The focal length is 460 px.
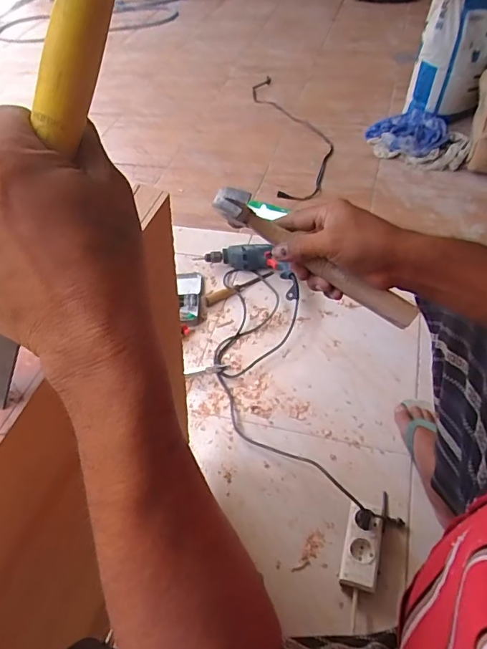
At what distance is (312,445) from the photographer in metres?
0.95

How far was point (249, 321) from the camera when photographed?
3.908 ft

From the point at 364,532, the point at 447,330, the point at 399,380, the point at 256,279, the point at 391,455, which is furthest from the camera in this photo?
the point at 256,279

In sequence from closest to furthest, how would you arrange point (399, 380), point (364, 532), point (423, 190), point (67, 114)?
point (67, 114) → point (364, 532) → point (399, 380) → point (423, 190)

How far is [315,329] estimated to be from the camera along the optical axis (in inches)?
44.91

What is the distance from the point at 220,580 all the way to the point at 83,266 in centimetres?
18.2

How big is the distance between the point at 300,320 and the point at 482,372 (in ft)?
2.14

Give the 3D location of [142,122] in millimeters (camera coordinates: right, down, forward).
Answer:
(-459, -914, 2097)

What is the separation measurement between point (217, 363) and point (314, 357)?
23.3cm

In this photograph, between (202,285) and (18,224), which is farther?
(202,285)

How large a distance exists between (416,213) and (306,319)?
622mm

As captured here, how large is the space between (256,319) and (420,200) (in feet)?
2.45

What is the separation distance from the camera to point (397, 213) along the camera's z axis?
1500 millimetres

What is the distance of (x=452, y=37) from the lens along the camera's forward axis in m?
1.56

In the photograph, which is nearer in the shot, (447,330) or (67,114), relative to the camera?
(67,114)

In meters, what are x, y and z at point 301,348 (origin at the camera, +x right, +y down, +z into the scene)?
(0.141, 0.058, 1.114)

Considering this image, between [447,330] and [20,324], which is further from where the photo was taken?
[447,330]

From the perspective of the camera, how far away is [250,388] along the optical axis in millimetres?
1056

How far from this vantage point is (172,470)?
23.6 centimetres

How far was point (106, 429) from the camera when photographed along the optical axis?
8.76 inches

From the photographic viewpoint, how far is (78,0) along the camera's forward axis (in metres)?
0.20

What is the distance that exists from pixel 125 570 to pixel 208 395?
823 millimetres

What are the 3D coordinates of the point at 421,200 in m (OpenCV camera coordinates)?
(0.584, -0.405, 1.518)
